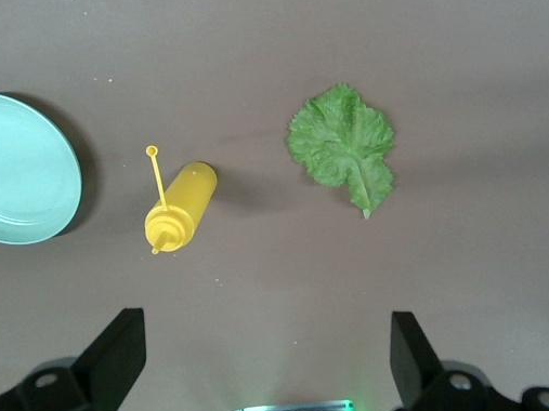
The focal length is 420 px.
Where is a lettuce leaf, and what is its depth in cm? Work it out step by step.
Pixel: (341, 142)
Edge pixels: (302, 107), (393, 186)
Apparent size = √((393 - 302)² + (186 - 107)²) = 121 px
Actual size ≈ 14.8 cm
Depth = focal length · actual size / apparent size = 420 · 14.8 / 121 = 51.4 cm
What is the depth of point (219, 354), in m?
0.629
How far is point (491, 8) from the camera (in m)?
0.458
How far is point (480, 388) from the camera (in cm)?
10.2
